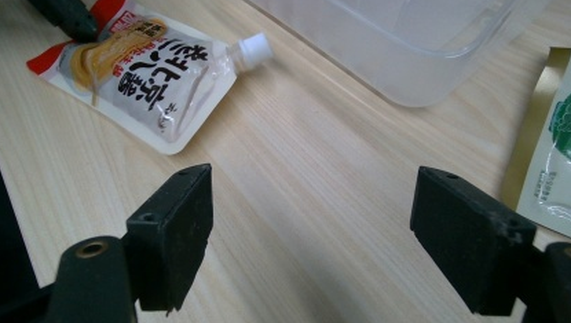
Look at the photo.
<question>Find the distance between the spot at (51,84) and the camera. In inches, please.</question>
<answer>The camera is 8.7 in from the spot at (51,84).</answer>
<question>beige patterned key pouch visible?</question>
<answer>no</answer>
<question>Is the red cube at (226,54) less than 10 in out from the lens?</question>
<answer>I don't see a red cube.</answer>
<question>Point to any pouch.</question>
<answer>(136,72)</answer>
